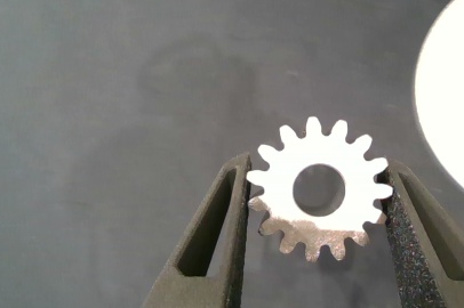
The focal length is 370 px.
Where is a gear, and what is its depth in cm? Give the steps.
Pixel: (314, 150)
Edge pixels: (313, 117), (324, 244)
Size in pixels = sqrt((324 - 313)^2 + (244 - 117)^2) = 127 px
Real size: about 3.7 cm
Depth = focal length * real size / size in pixels = 370 * 3.7 / 127 = 10.8 cm
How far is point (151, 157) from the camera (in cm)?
20.9
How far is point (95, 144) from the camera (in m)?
0.21
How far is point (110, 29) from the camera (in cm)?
21.8
